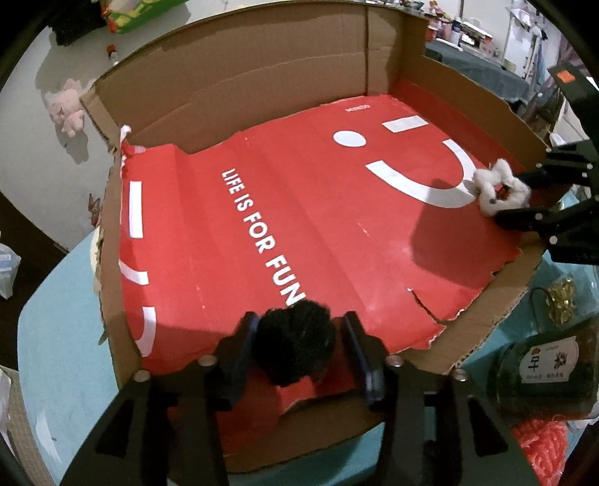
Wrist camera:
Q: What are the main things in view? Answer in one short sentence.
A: There is a cardboard box with a red printed lining, a black fuzzy item, a white knotted item, a dark jar with a white label and black grippers.
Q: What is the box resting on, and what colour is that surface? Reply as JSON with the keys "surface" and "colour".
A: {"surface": "table", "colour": "light blue"}
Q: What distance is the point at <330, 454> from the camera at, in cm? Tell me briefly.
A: About 9.5 cm from the camera.
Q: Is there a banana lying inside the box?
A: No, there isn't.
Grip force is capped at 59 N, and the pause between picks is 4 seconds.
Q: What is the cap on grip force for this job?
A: 59 N
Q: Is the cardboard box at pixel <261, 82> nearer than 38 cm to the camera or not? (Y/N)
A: Y.
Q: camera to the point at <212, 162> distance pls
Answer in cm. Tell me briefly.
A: About 19.8 cm from the camera.
